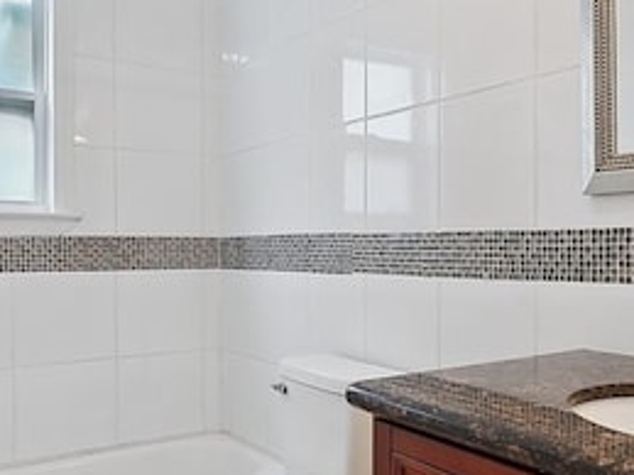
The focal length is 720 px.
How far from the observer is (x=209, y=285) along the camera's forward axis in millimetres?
3121

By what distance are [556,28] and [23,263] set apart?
208 centimetres

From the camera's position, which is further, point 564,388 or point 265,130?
point 265,130

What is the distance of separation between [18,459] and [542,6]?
2.33 metres

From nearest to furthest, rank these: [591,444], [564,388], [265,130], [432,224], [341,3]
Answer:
1. [591,444]
2. [564,388]
3. [432,224]
4. [341,3]
5. [265,130]

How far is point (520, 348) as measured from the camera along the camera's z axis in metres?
1.58

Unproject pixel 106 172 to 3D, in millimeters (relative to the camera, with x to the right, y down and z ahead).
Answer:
(-770, -242, 2933)

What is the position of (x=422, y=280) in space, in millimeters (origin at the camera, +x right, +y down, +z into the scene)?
(288, 116, 1894)

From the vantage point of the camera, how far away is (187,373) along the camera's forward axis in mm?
3061

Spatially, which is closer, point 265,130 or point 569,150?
point 569,150

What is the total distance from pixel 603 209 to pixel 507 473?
2.36ft

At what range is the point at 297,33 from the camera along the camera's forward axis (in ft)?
8.38

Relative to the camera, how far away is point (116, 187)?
295 centimetres

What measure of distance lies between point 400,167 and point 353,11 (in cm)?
56

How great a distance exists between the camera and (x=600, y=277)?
138 centimetres

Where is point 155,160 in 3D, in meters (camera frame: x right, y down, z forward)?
(-0.61, -0.30, 3.04)

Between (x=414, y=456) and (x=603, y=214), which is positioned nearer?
(x=414, y=456)

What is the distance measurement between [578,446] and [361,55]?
1.64 meters

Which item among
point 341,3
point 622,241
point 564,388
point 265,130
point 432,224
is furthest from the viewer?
point 265,130

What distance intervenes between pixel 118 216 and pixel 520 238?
1.82 meters

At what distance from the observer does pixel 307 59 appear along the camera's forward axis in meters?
2.49

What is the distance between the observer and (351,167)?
7.29 feet

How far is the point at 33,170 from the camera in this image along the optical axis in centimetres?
288
